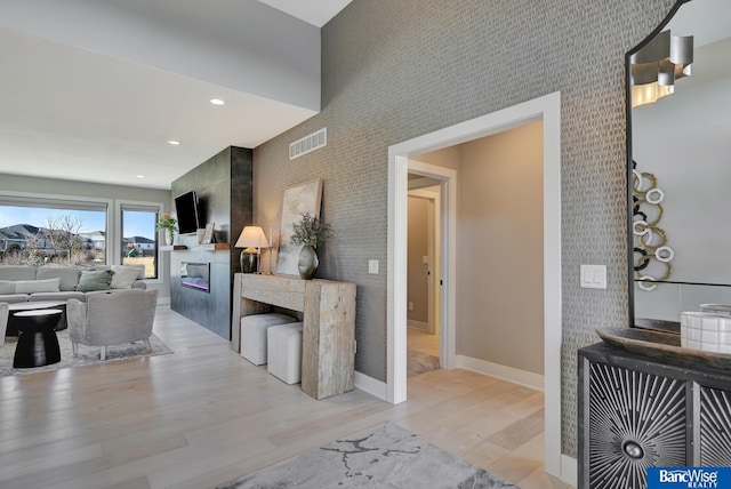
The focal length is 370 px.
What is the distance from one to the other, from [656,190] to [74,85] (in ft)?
14.1

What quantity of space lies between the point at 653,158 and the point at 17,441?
13.1ft

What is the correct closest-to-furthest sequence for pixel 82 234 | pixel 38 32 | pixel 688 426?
pixel 688 426 → pixel 38 32 → pixel 82 234

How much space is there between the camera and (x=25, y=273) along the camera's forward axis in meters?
6.46

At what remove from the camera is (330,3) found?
3.72 m

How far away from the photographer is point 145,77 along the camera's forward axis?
3117 mm

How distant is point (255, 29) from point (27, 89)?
208 centimetres

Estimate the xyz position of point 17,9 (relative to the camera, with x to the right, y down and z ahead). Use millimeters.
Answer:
(-2318, -1565, 2486)

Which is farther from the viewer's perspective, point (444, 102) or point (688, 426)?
point (444, 102)

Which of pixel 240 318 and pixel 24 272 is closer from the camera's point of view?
pixel 240 318

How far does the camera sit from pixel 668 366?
53.6 inches

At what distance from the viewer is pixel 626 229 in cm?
179

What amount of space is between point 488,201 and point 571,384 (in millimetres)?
2171

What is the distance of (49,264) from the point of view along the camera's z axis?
7445 millimetres

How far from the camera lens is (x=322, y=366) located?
313cm

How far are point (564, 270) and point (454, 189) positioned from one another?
6.85 ft

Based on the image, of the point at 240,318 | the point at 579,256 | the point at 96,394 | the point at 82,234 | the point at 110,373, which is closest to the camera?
the point at 579,256

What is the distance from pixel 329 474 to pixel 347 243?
6.62 ft

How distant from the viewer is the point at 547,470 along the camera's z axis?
2.05 metres

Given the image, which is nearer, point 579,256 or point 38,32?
point 579,256

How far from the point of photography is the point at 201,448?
7.63 ft

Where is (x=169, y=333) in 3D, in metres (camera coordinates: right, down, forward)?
(-2.93, 1.32, 5.57)

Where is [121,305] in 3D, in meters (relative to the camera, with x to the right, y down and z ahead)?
(-2.69, 0.67, 4.12)
